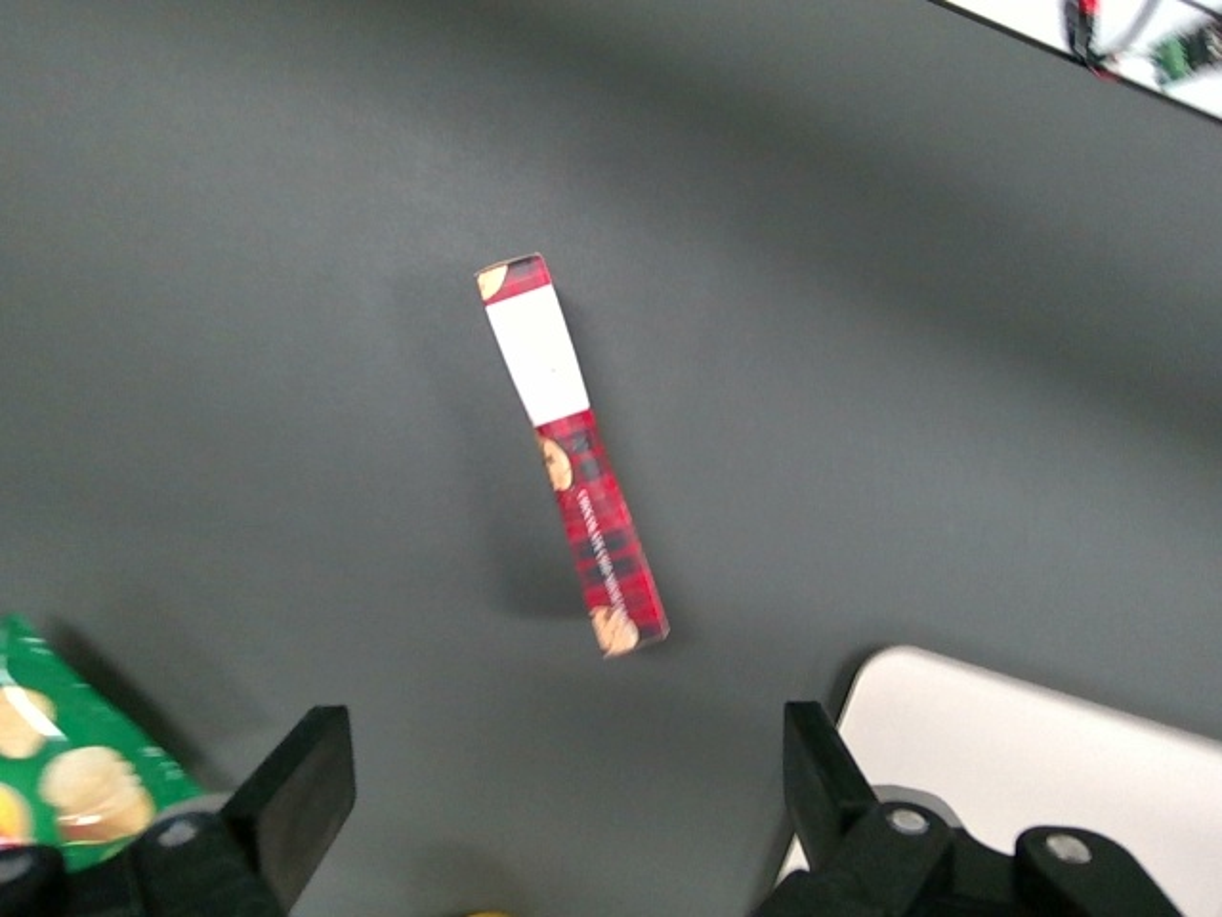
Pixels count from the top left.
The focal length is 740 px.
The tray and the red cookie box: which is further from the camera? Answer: tray
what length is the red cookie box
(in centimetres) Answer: 23.8
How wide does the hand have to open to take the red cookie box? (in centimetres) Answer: 3.5
